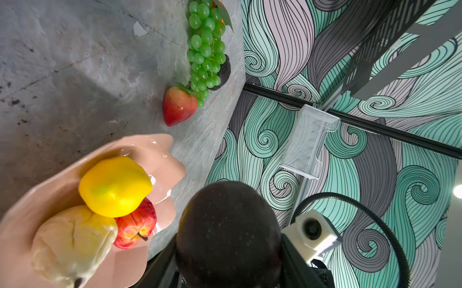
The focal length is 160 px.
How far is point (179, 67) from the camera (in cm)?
29.6
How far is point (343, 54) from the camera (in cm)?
50.1
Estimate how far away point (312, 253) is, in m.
0.18
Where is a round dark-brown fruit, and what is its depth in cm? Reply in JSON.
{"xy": [228, 236], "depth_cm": 7.0}
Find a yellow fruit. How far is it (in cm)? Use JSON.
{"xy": [114, 186], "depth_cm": 15.8}
